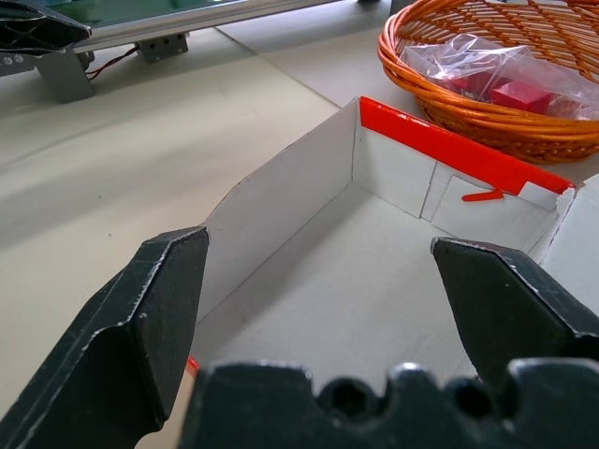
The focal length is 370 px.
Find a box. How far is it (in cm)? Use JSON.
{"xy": [323, 281], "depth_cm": 24.0}
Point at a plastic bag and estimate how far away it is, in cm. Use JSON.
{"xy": [488, 72], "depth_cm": 31.1}
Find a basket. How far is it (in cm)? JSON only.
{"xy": [560, 35], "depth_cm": 37.3}
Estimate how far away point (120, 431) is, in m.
0.060
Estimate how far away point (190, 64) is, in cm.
45.1
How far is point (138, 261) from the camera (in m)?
0.071
